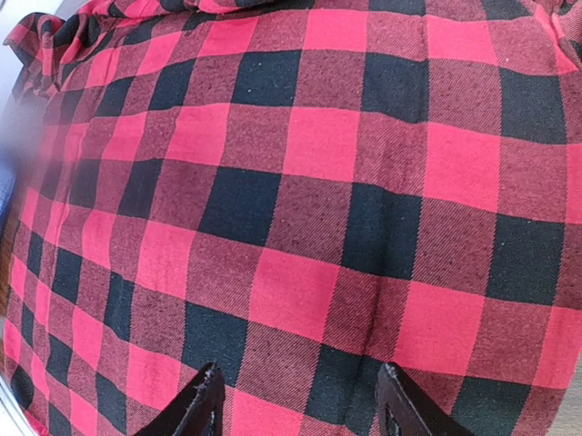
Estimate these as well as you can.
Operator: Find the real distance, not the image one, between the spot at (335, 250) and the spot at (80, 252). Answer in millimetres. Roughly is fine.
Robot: ~199 mm.
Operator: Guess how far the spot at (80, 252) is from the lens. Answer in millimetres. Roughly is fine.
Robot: ~204 mm.
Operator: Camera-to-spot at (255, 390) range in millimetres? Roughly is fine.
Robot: ~143 mm.
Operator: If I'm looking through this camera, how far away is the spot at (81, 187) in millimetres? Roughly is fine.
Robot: ~218 mm.
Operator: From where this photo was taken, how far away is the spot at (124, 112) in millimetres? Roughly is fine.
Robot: ~217 mm.
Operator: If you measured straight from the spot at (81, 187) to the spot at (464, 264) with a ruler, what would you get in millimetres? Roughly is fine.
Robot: ~279 mm.
